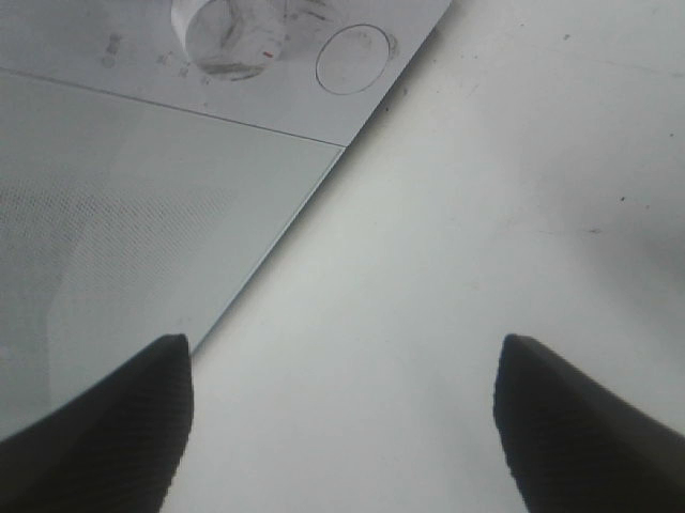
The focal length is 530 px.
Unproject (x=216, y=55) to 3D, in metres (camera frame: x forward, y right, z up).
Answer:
(0.193, -0.045, 0.065)

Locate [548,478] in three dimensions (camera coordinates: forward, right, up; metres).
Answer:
(0.097, 0.037, -0.044)

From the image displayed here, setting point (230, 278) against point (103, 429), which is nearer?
point (103, 429)

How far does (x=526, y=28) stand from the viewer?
0.226 m

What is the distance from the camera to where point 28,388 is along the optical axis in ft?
1.193

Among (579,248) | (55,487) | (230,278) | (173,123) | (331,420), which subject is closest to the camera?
(55,487)

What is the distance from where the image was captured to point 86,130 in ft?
0.716

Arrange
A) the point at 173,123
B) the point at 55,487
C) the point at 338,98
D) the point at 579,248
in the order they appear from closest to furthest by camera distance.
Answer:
the point at 55,487
the point at 579,248
the point at 173,123
the point at 338,98

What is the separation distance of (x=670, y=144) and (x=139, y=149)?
0.206 metres

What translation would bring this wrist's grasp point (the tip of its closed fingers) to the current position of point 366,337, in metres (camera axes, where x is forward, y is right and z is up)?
(0.165, 0.013, -0.023)

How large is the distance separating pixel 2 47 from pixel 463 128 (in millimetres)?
183

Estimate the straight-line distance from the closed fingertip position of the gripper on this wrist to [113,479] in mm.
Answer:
51

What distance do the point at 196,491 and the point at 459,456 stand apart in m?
0.261

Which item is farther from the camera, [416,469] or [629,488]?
[416,469]

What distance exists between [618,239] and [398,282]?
0.354ft

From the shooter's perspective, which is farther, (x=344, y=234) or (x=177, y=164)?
(x=344, y=234)

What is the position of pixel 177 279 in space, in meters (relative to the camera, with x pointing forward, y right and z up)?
(0.324, -0.100, -0.027)

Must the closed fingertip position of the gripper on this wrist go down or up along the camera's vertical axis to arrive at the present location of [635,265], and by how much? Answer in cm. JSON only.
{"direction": "up", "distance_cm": 2.1}

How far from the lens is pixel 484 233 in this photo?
23.4 cm

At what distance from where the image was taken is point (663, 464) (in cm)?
7.1

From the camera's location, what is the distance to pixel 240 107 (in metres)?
0.237

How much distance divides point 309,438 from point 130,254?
0.147 metres

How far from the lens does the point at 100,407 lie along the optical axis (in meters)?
0.085

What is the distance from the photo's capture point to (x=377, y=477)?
0.270 meters

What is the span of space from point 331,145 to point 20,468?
0.746ft

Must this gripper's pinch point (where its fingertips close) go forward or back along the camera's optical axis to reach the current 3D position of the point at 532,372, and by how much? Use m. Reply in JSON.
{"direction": "back", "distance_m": 0.019}

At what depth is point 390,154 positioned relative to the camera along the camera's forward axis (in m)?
0.284
